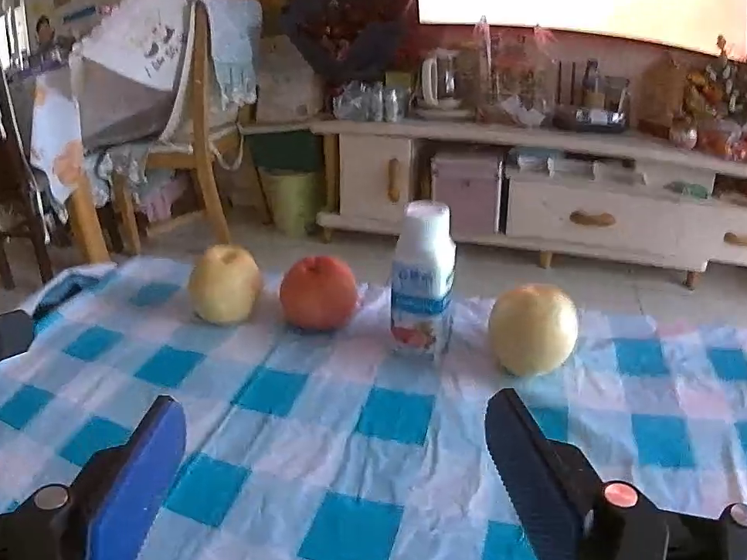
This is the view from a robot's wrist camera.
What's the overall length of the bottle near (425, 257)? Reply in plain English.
Around 5.2 in, longest side.
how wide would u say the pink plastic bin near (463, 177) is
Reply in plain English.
Something like 8.2 in.
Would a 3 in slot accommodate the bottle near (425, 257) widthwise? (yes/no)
Yes.
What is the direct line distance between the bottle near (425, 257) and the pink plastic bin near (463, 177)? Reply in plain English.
The distance is about 42.1 in.
